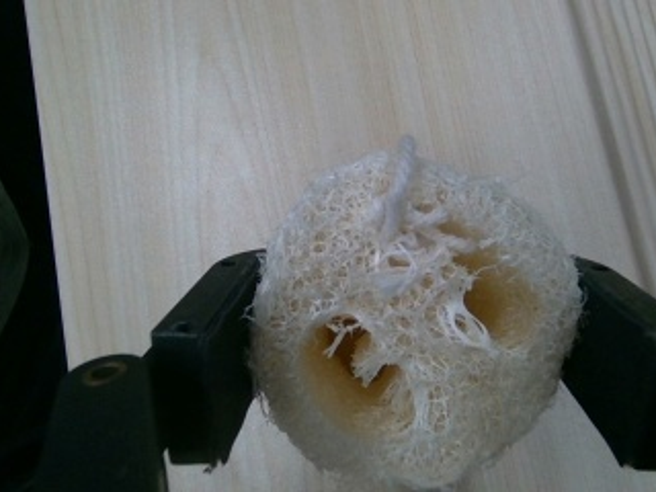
- Between the spot at pixel (x=226, y=76) and the spot at pixel (x=230, y=310), what's the distance?
A. 587mm
B. 272mm
C. 126mm
D. 58mm
- C.
- Between the spot at pixel (x=634, y=376) and the spot at pixel (x=433, y=382), what's the distance?
A. 14mm
B. 3mm
C. 7mm
D. 31mm
- D.
- Between the spot at pixel (x=441, y=218) and the spot at pixel (x=44, y=249), what's the distance?
A. 297mm
B. 960mm
C. 439mm
D. 649mm
- A.
- Where along the depth axis is the spot at pixel (x=634, y=376), counting from the camera?
A. 288mm
B. 136mm
C. 64mm
D. 30mm
- C.
- ok so the spot at pixel (x=441, y=218) and the spot at pixel (x=226, y=76), which one is further away from the camera in this shot
A. the spot at pixel (x=441, y=218)
B. the spot at pixel (x=226, y=76)
- B.
